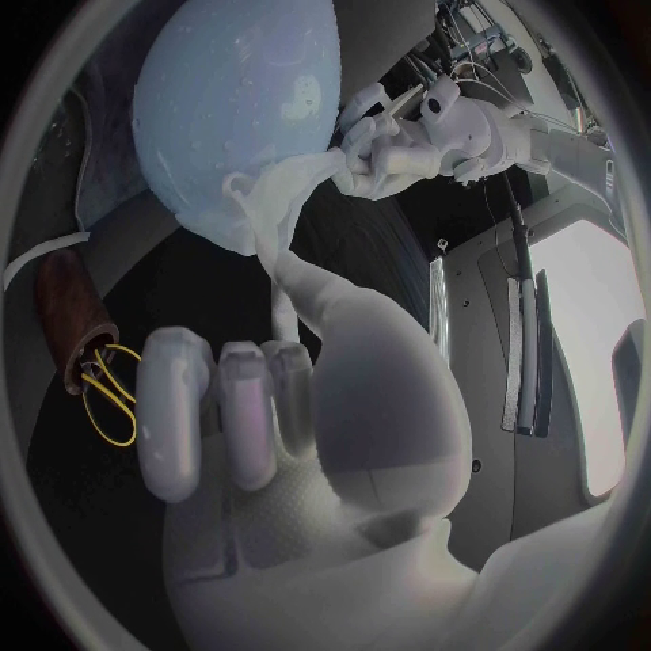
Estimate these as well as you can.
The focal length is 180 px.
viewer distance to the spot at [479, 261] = 6.0 feet
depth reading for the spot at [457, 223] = 7.0 feet
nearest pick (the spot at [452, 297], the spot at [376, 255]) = the spot at [376, 255]
